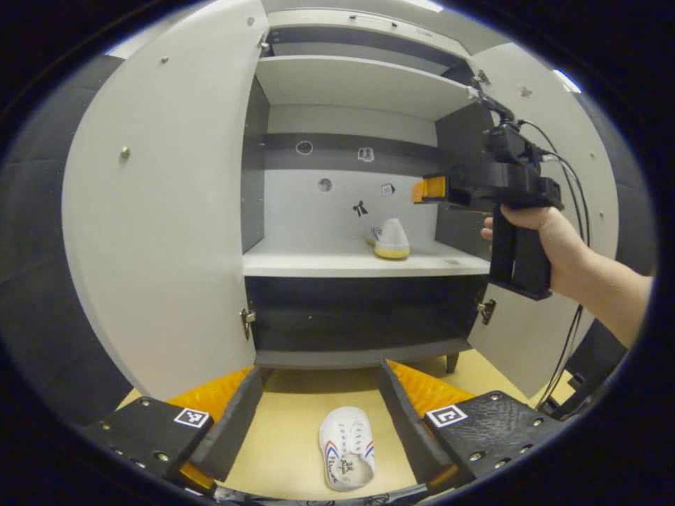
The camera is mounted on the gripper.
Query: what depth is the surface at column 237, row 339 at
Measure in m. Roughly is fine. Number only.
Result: 0.27
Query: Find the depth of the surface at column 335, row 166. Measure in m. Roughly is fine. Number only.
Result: 0.51
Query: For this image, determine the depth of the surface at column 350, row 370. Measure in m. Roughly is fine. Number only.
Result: 0.47
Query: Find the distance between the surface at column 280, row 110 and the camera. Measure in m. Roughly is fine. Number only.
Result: 0.45
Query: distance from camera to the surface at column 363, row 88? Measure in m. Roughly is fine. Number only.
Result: 0.38
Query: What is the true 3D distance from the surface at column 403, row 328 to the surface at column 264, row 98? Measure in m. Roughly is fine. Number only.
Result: 0.69
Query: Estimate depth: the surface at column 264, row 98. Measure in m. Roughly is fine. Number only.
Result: 0.38
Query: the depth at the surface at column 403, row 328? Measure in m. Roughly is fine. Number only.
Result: 0.48
